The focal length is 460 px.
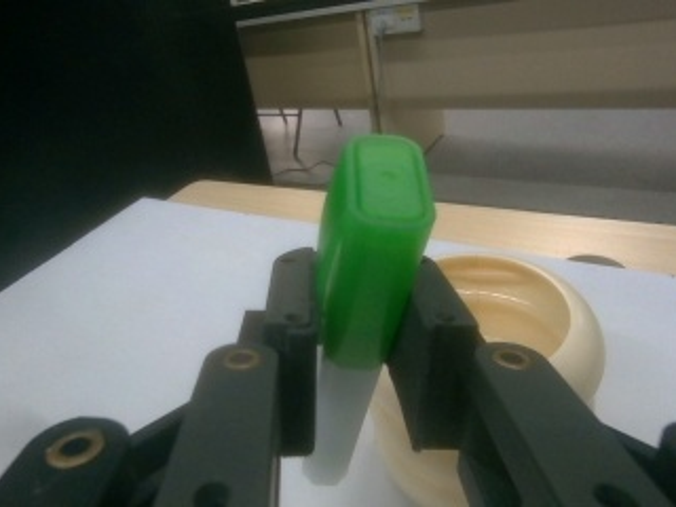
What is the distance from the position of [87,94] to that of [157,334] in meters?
0.731

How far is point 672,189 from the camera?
1.538m

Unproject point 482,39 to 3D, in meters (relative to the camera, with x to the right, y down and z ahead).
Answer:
(0.420, -0.627, 1.367)

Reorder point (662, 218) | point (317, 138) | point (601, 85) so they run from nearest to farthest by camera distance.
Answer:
point (601, 85) → point (662, 218) → point (317, 138)

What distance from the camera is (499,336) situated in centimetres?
25.4

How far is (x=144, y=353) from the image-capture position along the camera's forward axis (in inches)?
14.14

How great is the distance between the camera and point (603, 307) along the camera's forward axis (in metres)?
0.322

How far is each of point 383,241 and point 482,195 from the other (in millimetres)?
1727

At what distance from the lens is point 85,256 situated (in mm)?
505

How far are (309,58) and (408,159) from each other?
68.97 inches

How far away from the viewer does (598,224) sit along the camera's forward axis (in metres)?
0.426

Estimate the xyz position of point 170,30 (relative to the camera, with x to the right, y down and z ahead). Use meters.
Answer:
(-0.398, -0.528, 1.057)

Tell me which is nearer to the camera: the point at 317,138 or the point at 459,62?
the point at 459,62

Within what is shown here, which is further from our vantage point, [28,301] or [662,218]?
[662,218]

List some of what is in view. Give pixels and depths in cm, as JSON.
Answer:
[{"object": "pot", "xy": [575, 353], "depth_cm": 18.0}, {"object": "green cap", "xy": [372, 248], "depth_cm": 7.5}]

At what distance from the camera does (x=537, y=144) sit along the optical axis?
194.6cm

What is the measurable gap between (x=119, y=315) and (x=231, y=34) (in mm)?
1082

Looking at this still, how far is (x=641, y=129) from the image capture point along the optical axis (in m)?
1.899
